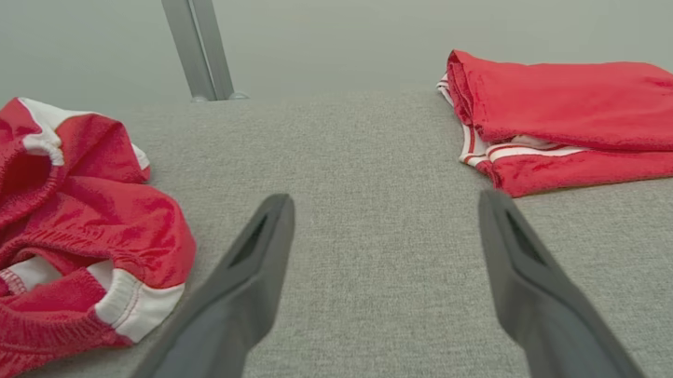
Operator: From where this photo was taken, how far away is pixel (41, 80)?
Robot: I'd estimate 81.4cm.
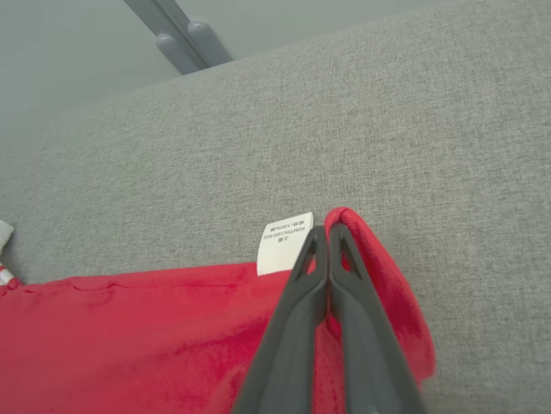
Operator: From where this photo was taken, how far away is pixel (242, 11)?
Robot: I'd estimate 51.2cm.
